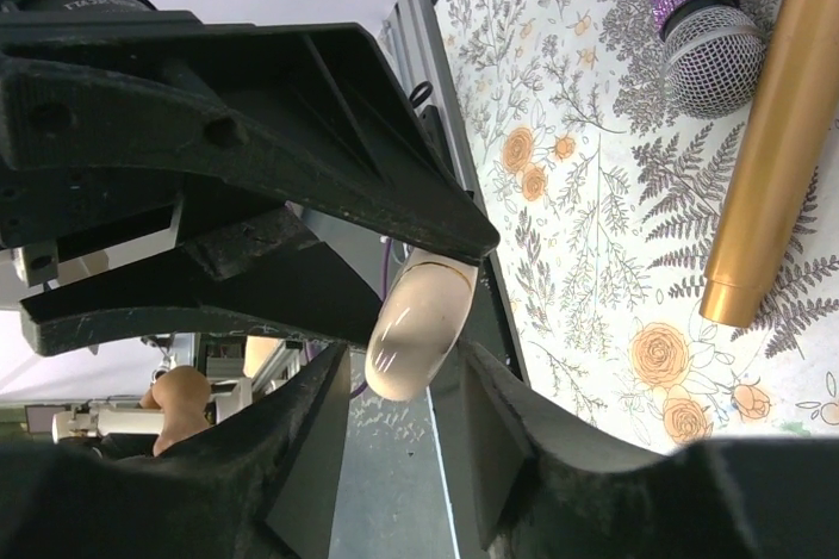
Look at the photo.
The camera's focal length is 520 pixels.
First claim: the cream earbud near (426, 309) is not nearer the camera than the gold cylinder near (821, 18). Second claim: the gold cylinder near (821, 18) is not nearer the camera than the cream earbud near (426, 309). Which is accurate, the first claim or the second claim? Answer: the second claim
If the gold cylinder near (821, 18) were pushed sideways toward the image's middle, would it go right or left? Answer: left
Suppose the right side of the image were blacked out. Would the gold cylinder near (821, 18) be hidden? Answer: yes
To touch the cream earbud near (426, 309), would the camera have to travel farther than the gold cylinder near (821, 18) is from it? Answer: no
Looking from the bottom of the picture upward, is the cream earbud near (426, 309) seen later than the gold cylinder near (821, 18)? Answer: no
